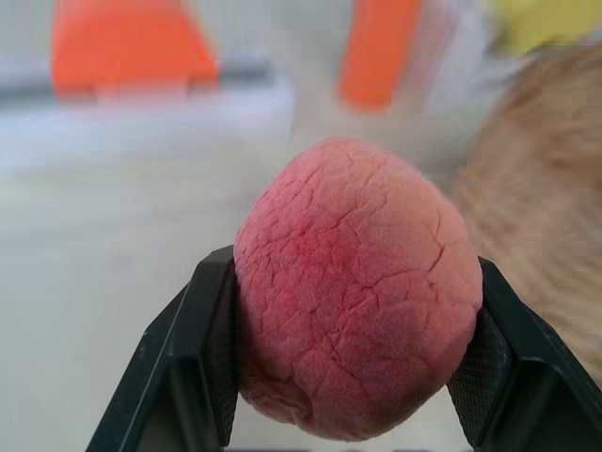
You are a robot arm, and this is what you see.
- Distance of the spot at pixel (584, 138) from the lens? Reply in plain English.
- From where the picture was taken, the spot at pixel (584, 138) is about 121 mm away.
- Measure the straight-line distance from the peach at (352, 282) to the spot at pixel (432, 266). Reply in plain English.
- The spot at pixel (432, 266) lies at a distance from the peach at (352, 282) of about 15 mm.
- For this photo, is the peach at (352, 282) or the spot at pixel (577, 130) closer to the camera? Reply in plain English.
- The peach at (352, 282) and the spot at pixel (577, 130) differ in depth, and the closer of them is the peach at (352, 282).
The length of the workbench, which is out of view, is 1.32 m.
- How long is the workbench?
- 1.32 m
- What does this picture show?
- A close-up of a gripper's two dark fingers holding a round, pinkish-red object with a wrinkled surface, above a blurry pale surface with other things on it.
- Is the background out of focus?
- Yes, it's blurry.
